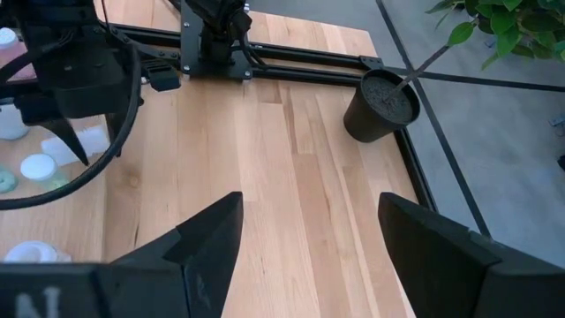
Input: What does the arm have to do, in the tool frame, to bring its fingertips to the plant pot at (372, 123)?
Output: Move 14.3 cm right, 6.2 cm down and 39.8 cm forward.
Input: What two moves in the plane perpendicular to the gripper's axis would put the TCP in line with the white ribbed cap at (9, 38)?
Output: It's 33.5 cm left and 7.2 cm up.
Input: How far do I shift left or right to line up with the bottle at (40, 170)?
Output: Close to 25.3 cm left.
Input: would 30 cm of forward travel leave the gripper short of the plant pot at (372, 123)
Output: Yes.
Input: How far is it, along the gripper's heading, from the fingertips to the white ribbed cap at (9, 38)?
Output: 25.9 cm along the approach axis.
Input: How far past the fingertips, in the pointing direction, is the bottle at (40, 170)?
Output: Close to 15.7 cm.
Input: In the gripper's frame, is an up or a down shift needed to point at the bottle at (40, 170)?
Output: To aim directly at the bottle at (40, 170), the end effector must shift, in its own frame, down.
